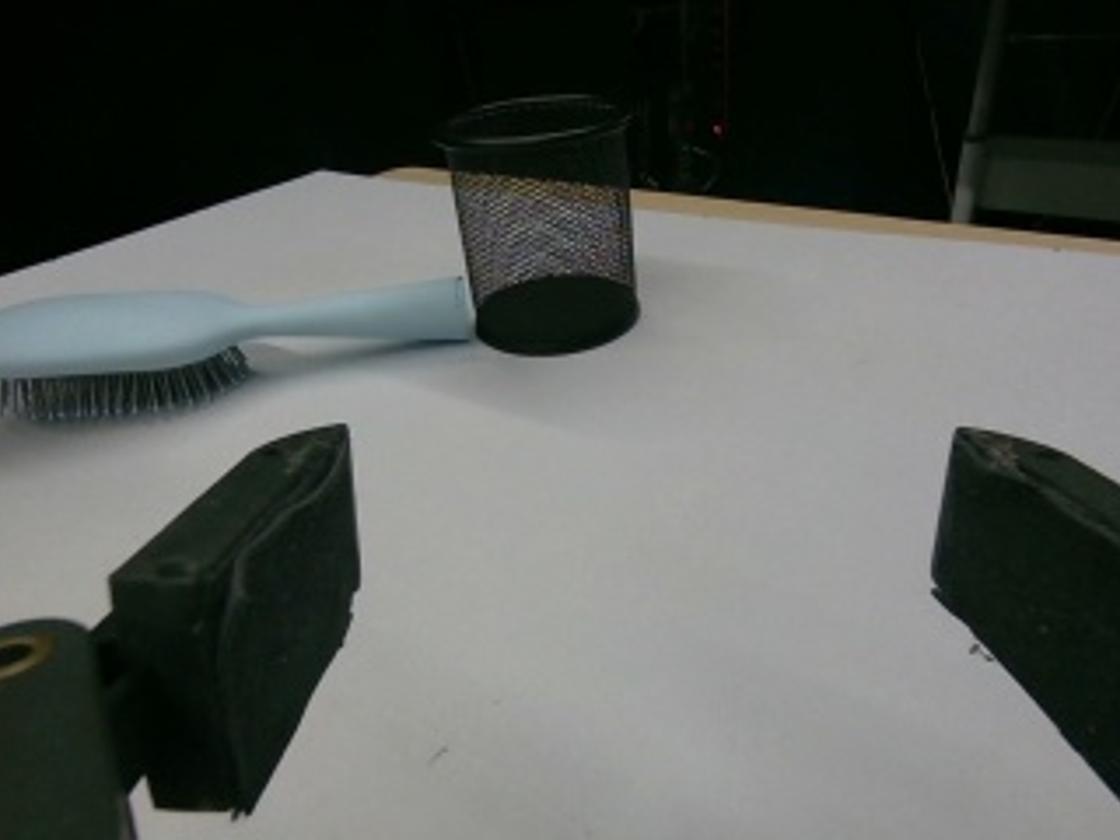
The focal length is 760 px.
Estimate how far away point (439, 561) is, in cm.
24.3
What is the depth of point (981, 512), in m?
0.08
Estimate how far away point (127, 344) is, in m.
0.32
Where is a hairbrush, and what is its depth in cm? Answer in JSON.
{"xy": [138, 330], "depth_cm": 32.5}
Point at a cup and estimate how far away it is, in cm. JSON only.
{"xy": [540, 218], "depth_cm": 32.0}
